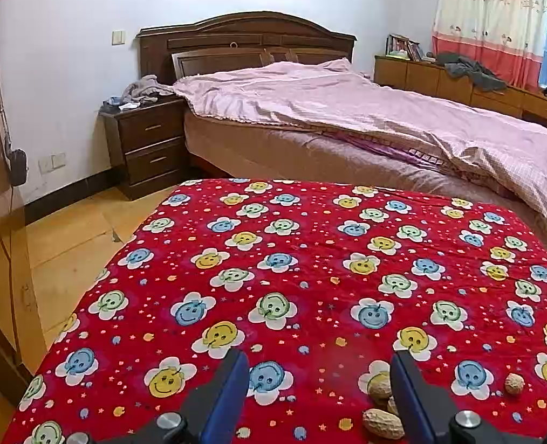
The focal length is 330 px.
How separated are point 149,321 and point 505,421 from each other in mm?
301

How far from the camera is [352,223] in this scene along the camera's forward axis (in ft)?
1.340

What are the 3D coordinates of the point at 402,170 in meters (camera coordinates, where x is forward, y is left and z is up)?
(0.971, -0.393, 0.169)

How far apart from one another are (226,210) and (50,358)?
288 millimetres

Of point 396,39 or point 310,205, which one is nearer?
point 310,205

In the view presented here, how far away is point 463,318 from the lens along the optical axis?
0.257 meters

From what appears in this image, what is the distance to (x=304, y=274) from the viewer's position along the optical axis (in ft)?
1.047

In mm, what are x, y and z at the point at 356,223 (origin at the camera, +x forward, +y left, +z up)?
(411, -104, -1)

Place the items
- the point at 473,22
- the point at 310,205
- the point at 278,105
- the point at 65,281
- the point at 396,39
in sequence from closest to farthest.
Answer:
the point at 310,205 < the point at 65,281 < the point at 278,105 < the point at 473,22 < the point at 396,39

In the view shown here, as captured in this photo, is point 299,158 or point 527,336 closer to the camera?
point 527,336

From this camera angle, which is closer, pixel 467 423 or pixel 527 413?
pixel 467 423

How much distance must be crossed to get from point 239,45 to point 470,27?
2.426 metres

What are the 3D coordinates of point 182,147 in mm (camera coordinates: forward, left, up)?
(1894, 547, 450)

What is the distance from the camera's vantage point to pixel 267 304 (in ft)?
0.931

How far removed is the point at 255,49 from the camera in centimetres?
226.9

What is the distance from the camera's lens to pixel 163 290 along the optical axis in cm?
30.6

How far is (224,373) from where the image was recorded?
96 millimetres

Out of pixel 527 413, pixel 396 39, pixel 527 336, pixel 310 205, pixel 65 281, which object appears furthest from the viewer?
pixel 396 39

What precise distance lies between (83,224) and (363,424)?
1.811 meters

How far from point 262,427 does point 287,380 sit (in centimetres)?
4.2

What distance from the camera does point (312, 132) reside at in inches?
49.06

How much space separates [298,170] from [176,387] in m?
1.128

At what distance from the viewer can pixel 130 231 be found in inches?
59.85
